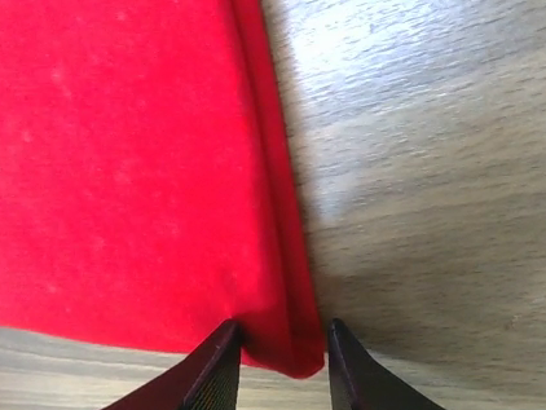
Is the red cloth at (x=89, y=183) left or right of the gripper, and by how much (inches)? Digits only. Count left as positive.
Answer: 2.3
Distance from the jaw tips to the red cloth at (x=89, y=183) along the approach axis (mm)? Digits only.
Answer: 37
